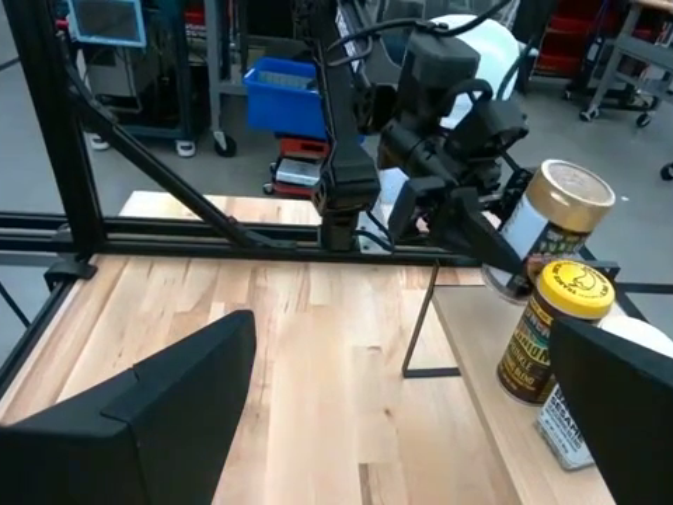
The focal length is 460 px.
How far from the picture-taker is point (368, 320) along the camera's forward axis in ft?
2.028

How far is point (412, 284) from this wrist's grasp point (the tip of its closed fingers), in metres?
0.589

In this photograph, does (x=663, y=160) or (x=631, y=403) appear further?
(x=663, y=160)

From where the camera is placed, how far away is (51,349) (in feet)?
1.763

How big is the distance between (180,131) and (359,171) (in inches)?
85.23

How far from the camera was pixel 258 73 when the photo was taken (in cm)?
209.9

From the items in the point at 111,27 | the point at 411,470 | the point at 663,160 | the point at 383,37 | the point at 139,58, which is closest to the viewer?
the point at 411,470

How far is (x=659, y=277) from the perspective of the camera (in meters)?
2.033

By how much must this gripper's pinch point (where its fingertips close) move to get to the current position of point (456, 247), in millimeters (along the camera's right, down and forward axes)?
(85, -23, 274)

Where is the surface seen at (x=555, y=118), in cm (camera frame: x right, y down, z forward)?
(188.9, -115.1, 380.0)

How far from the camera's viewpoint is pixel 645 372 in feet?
0.239

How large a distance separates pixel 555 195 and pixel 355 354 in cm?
32.9

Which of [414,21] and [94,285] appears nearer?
[414,21]

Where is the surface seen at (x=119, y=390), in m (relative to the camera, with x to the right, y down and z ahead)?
(-0.032, 0.020, 0.068)

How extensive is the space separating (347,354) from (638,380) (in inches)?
19.88

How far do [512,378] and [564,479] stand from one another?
0.076 meters

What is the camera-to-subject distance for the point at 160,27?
2.299 meters

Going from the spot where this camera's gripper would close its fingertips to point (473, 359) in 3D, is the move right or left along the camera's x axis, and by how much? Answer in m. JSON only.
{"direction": "right", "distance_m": 0.100}

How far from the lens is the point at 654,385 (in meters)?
0.071

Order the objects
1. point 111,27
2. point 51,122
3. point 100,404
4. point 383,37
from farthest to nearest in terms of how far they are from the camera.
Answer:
point 111,27 > point 51,122 > point 383,37 > point 100,404

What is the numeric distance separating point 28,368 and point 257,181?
192.7 centimetres

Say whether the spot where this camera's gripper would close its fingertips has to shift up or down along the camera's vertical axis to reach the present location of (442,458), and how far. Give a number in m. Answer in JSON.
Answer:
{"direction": "down", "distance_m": 0.193}

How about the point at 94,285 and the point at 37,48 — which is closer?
the point at 37,48

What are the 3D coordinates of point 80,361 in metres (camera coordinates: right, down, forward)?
(-0.288, 0.123, 0.528)

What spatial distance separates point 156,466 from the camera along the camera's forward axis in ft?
0.217

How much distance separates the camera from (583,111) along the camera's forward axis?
12.787ft

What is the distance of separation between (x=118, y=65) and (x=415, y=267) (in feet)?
7.672
